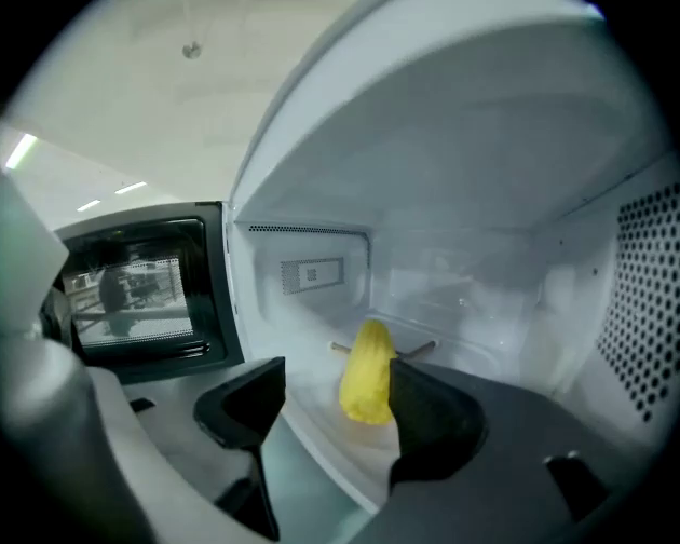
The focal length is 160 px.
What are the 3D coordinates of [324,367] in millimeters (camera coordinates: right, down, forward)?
(-20, 124, 192)

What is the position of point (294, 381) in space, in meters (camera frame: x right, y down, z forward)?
(-0.054, 0.129, 0.166)

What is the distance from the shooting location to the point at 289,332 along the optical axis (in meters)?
0.218

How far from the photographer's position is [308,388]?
15.9 centimetres

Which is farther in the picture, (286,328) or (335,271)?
(335,271)

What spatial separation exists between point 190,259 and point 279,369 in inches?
6.77

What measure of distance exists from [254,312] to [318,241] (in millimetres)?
136

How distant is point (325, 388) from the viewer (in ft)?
0.529

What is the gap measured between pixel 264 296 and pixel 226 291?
4.8 centimetres

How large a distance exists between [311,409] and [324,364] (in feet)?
0.221

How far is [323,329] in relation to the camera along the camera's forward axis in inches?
10.19

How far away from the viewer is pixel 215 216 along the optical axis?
15.1 cm

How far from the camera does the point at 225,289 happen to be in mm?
169

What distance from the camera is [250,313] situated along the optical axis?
0.593ft

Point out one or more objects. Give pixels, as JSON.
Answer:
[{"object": "yellow corn", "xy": [366, 375]}]

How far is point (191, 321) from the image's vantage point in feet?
0.519

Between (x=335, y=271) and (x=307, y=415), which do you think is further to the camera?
(x=335, y=271)

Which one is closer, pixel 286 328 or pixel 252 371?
pixel 252 371
